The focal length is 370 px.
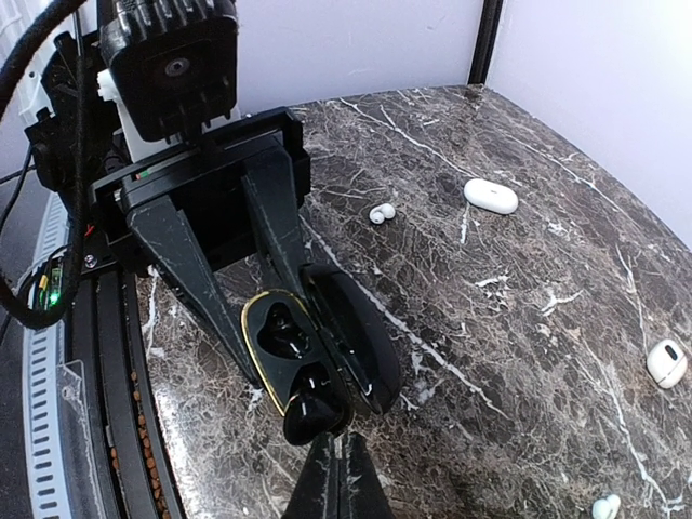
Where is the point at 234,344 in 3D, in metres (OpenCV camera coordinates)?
(-0.035, 0.029, 0.122)

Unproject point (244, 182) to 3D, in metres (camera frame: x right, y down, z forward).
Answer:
(-0.035, -0.030, 0.138)

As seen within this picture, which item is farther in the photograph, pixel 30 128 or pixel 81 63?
pixel 30 128

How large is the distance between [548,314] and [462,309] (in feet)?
0.302

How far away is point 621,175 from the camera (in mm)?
502

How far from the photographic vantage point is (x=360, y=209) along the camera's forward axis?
15.71 inches

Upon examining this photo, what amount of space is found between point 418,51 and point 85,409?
77.3cm

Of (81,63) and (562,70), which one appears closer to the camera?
(81,63)

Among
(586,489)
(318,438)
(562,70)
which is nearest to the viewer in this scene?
(318,438)

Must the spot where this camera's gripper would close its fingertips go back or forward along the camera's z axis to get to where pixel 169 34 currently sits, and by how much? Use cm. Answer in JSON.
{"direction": "back", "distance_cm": 2.2}

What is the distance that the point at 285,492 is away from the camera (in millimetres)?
212

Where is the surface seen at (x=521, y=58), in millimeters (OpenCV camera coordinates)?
(379, -410, 613)

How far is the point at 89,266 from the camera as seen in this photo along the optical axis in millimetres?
318

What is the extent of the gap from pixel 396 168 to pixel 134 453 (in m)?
0.416

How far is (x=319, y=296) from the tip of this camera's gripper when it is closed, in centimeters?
4.7

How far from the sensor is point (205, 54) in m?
0.085

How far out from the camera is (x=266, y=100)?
1.956 ft

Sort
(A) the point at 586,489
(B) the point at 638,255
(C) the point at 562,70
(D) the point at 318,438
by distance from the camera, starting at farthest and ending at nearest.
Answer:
1. (C) the point at 562,70
2. (B) the point at 638,255
3. (A) the point at 586,489
4. (D) the point at 318,438

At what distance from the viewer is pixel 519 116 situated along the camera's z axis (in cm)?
60.7

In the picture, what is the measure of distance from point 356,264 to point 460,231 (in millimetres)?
124

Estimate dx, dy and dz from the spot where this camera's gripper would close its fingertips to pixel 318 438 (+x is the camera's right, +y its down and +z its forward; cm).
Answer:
(-0.5, -0.7, -0.7)

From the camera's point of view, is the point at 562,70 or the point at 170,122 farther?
the point at 562,70

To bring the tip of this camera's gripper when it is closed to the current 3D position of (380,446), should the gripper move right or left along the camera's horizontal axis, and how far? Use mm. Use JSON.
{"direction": "right", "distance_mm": 31}

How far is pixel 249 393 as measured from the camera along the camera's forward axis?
10.18 inches

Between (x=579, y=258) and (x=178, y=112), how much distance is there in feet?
1.389

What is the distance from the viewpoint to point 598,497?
0.196 metres

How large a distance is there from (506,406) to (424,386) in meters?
0.070
